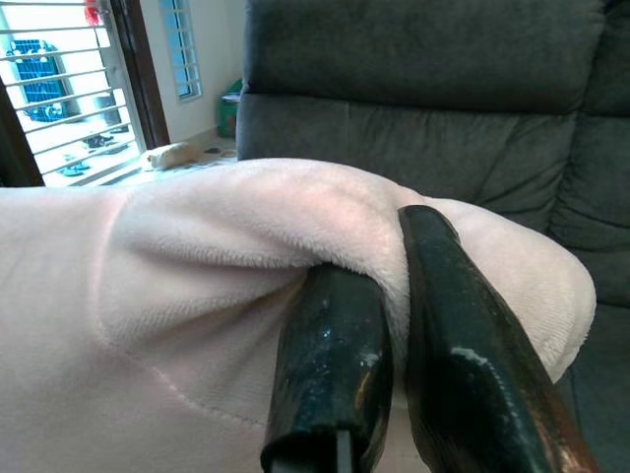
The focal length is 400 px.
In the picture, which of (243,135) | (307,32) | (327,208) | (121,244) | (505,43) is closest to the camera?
(327,208)

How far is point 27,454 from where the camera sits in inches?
3.97

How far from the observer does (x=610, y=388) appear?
1.735 ft

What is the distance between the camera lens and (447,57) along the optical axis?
2.263 ft

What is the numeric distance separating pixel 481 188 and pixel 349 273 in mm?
735

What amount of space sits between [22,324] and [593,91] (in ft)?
2.706

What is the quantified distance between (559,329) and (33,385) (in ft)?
0.397

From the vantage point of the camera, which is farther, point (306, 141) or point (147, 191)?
point (306, 141)

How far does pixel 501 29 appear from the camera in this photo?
2.155ft

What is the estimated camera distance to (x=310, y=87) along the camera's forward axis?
808mm

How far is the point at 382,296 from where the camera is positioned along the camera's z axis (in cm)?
6.5

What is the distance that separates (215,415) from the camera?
9.0cm

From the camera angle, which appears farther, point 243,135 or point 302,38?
point 243,135

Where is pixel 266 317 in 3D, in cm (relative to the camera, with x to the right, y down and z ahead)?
(-0.9, 1.8, 7.9)

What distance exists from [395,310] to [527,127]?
30.06 inches

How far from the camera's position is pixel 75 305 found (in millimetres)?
93

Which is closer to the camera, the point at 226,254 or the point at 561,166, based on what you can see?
the point at 226,254

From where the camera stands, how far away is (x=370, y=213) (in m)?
0.073

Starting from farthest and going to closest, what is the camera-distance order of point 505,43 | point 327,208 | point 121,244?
point 505,43
point 121,244
point 327,208

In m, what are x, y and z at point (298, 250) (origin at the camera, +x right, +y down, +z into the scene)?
(-0.002, 0.004, 0.069)

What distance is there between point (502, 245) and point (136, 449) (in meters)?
0.100

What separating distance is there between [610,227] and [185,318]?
2.621 feet

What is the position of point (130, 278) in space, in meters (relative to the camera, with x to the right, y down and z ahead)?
(-0.040, 0.011, 0.086)
